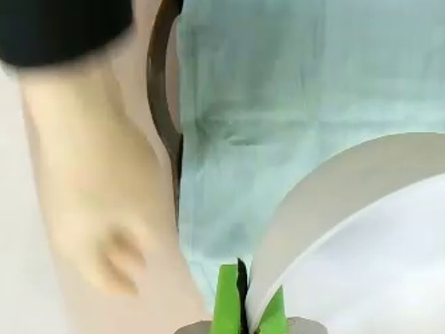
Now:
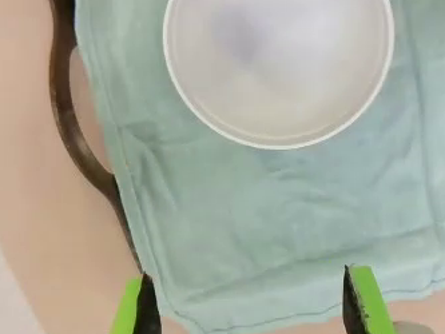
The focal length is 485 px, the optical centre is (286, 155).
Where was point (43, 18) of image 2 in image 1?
out of view
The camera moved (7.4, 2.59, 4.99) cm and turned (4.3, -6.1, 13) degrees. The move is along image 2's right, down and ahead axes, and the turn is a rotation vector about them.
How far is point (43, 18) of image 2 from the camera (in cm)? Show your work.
Same point in image 1: out of view, so can't triangulate
Depth: about 27.6 cm
